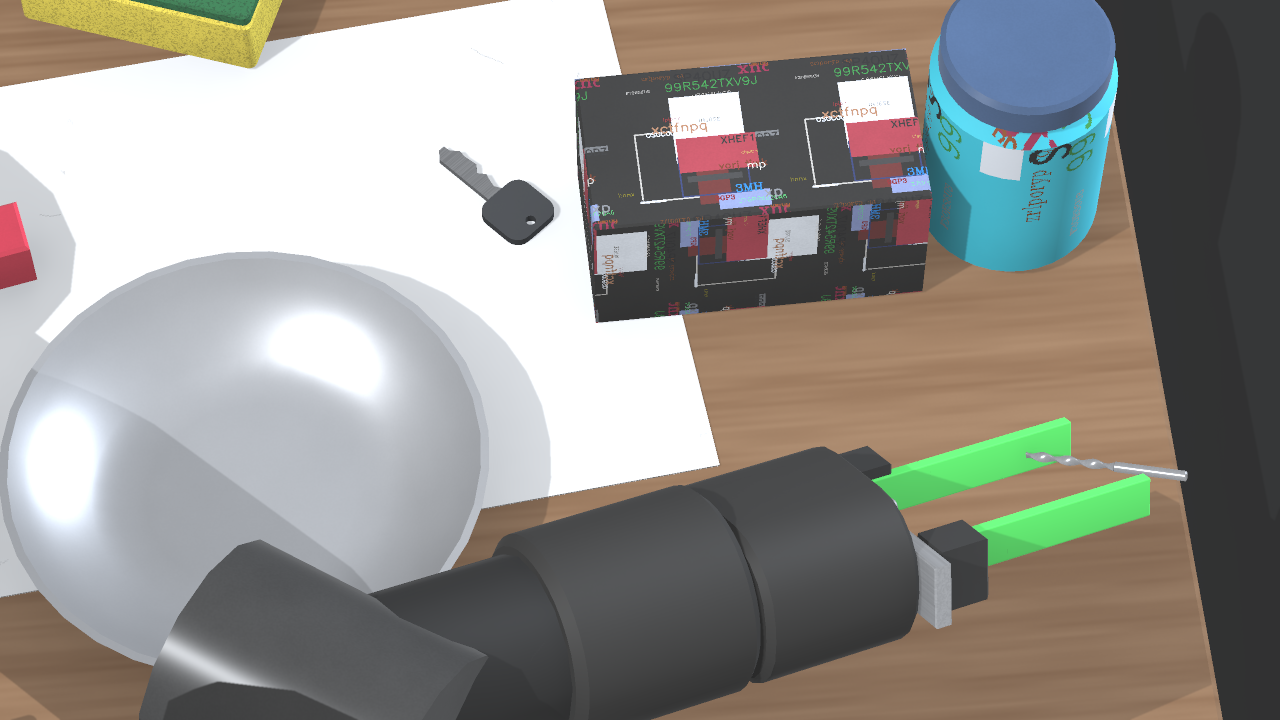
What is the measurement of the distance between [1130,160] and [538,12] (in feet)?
1.063

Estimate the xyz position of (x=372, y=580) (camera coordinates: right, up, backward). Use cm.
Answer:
(-9.5, -7.8, -141.3)

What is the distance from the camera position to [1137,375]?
1.467 m

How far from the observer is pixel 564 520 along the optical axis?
1207 mm

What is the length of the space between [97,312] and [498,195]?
0.161 meters

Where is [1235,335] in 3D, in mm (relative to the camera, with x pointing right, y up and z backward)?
(229, 9, -1538)

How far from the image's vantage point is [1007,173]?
142.9cm

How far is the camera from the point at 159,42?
5.046 feet

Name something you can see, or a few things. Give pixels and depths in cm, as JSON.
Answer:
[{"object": "box", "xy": [752, 185], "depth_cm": 143.3}, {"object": "key", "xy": [503, 202], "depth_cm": 150.2}]

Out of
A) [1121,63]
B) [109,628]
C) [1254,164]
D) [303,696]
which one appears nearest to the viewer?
[303,696]

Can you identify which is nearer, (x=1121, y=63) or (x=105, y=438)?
(x=105, y=438)

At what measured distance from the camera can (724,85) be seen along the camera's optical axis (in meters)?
1.455

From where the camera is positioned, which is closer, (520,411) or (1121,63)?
(520,411)

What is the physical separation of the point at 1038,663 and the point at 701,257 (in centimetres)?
19.1

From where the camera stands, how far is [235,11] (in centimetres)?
151.0

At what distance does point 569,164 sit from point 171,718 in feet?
1.365

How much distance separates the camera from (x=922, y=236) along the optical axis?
1.452m

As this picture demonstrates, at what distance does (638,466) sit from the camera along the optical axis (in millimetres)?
1447
